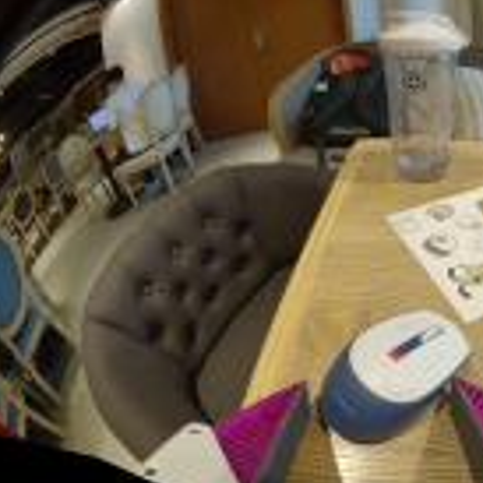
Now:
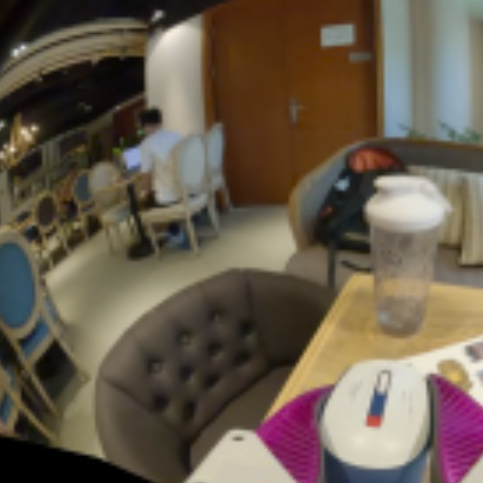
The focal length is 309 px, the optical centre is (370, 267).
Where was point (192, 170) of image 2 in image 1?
[160, 113]
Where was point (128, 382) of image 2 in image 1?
[117, 314]
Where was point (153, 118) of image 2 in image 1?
[115, 74]
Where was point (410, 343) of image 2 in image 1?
[440, 187]
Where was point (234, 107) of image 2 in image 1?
[196, 47]
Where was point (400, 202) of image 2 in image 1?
[416, 28]
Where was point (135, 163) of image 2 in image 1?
[102, 125]
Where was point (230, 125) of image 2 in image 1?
[194, 66]
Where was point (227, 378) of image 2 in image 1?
[227, 290]
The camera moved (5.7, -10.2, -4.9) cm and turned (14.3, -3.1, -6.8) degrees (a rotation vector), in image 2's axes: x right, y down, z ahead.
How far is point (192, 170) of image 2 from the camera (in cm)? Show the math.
Match in image 1: (160, 113)
Lens distortion: too large to triangulate
Depth: about 215.6 cm
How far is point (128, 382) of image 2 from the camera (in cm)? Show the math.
Match in image 1: (117, 314)
Lens distortion: too large to triangulate
Depth: about 42.1 cm
